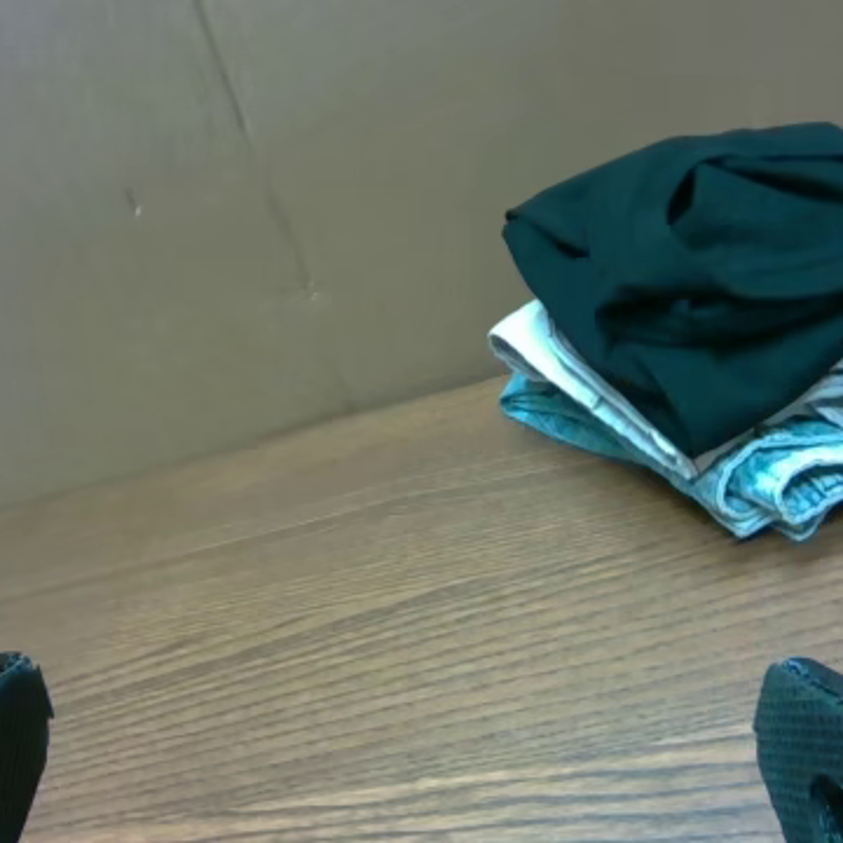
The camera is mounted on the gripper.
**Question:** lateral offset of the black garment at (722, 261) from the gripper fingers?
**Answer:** Should be 14.0cm to the right.

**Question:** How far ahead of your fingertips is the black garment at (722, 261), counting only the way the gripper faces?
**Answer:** 26.1cm.

